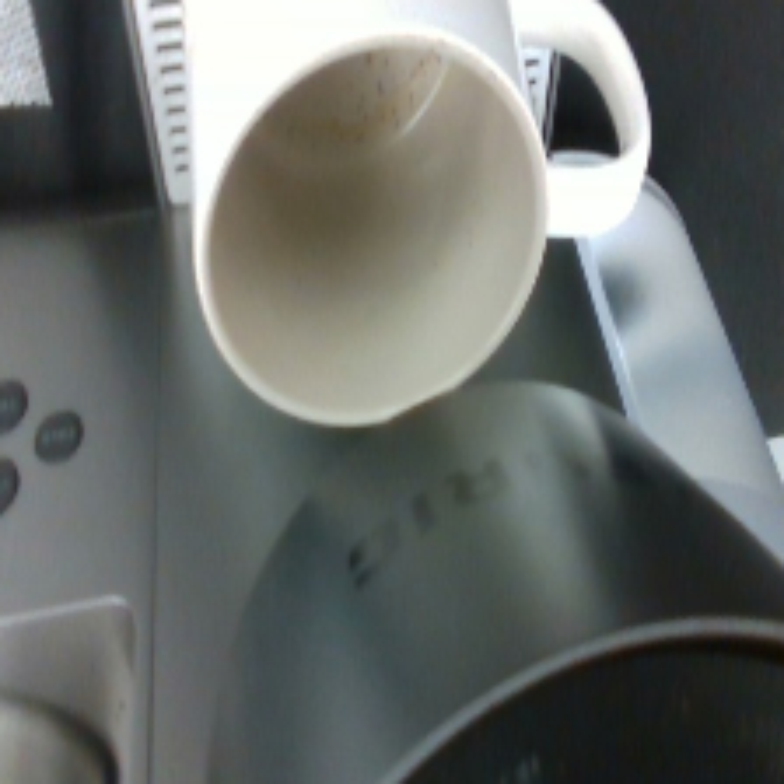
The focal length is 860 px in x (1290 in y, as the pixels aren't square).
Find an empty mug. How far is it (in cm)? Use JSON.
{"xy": [376, 211], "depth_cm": 29.6}
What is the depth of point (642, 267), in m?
0.343
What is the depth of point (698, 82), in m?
0.361
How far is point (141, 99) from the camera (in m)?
0.301
